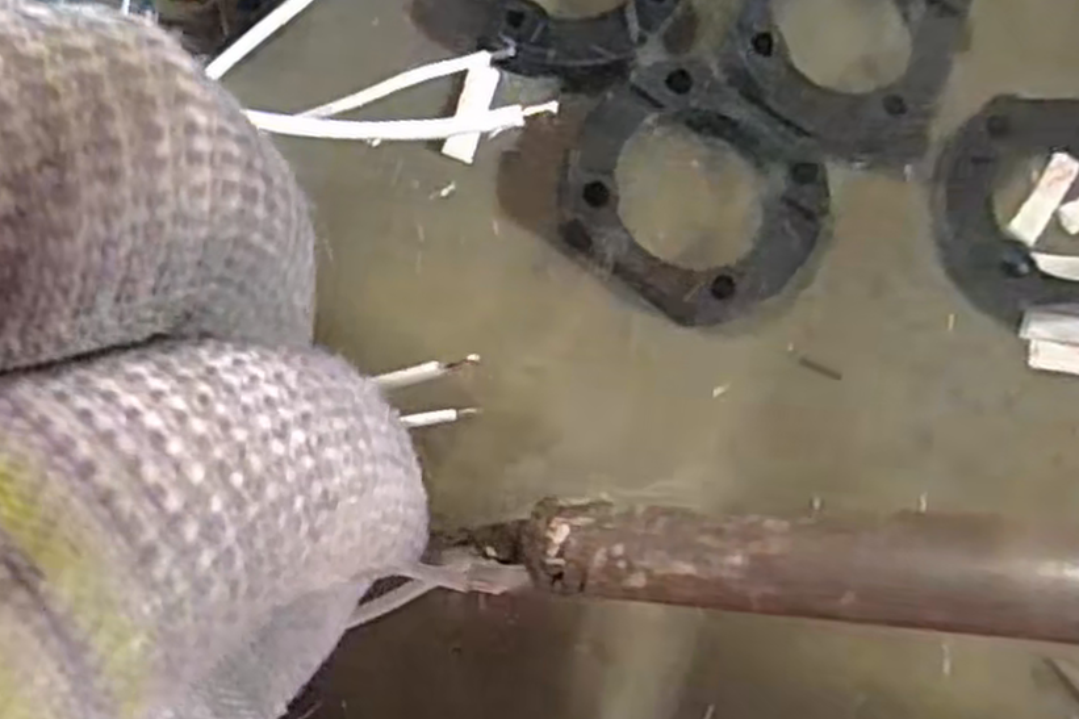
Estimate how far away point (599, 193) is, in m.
0.229
